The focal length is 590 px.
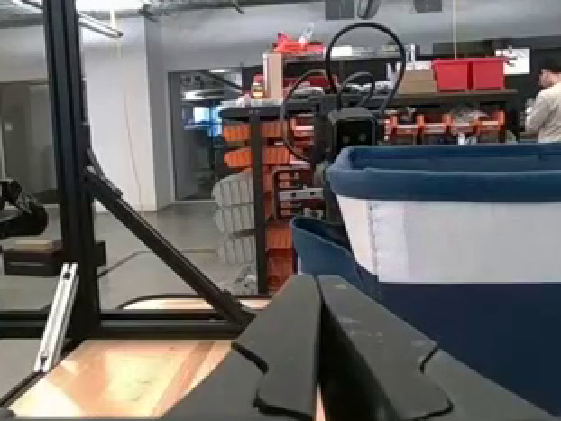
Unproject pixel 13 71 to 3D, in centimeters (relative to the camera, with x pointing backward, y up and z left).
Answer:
(-531.0, 128.4, 247.4)

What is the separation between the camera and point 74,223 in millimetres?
778

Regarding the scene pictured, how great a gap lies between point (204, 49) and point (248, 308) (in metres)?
4.931

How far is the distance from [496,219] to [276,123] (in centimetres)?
259.6

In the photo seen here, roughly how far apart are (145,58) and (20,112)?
1257 mm

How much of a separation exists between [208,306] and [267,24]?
4.898m

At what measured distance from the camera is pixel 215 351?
74.3 cm

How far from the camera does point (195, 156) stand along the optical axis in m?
5.526

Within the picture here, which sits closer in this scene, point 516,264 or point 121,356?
point 516,264

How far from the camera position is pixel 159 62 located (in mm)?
5446

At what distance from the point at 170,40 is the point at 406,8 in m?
2.153

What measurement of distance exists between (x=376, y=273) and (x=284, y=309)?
5.05 inches

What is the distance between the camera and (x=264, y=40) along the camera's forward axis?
5406mm

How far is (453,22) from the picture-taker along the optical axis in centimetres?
501.1

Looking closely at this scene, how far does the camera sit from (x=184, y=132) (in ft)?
18.076

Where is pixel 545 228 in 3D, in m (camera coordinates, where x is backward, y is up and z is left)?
(-0.204, -0.006, -0.090)

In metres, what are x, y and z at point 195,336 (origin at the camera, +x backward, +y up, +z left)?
(-0.793, -0.170, 0.115)

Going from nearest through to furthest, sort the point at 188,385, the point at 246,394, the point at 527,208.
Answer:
1. the point at 246,394
2. the point at 527,208
3. the point at 188,385

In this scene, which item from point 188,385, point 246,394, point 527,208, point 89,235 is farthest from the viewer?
point 89,235

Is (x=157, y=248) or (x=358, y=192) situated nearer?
(x=358, y=192)

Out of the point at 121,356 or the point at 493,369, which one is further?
the point at 121,356

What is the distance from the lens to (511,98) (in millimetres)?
2242

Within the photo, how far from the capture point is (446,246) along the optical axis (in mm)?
210
